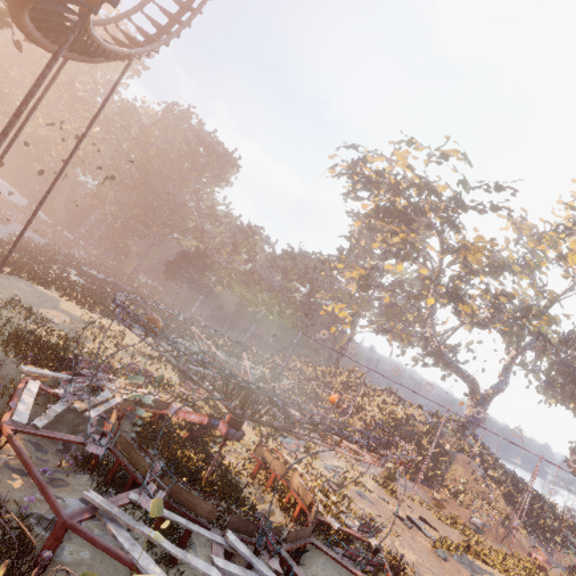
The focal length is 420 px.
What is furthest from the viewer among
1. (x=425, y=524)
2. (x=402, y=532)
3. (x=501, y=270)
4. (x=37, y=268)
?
(x=501, y=270)

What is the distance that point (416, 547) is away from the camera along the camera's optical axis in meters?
18.6

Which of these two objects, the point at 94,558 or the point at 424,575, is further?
the point at 424,575

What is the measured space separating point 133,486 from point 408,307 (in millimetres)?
62753

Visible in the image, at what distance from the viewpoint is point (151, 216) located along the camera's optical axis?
63.0 meters

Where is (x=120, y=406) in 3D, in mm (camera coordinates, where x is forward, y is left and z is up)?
(13337, 5218, -3600)

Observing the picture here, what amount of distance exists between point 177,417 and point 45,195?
991 centimetres

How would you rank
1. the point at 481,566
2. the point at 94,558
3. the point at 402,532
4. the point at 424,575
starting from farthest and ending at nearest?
the point at 481,566 > the point at 402,532 > the point at 424,575 > the point at 94,558

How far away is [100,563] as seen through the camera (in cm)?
855

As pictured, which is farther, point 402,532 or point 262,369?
point 262,369

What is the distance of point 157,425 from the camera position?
615 inches

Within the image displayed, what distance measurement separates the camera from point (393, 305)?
207 feet

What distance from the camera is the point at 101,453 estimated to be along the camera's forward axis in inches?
357

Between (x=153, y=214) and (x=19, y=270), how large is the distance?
39399 millimetres

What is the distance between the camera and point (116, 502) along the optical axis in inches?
353

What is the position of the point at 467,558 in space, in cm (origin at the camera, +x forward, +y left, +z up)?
(2166, -853, -1273)

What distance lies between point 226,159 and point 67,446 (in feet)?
193

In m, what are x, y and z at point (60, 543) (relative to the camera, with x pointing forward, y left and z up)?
(7.70, 3.99, -4.41)

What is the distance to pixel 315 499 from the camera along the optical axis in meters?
14.1

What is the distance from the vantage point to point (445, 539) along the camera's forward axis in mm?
22037

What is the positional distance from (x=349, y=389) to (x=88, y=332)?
28963mm

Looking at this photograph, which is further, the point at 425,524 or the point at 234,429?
the point at 425,524

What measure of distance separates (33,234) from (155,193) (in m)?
18.6
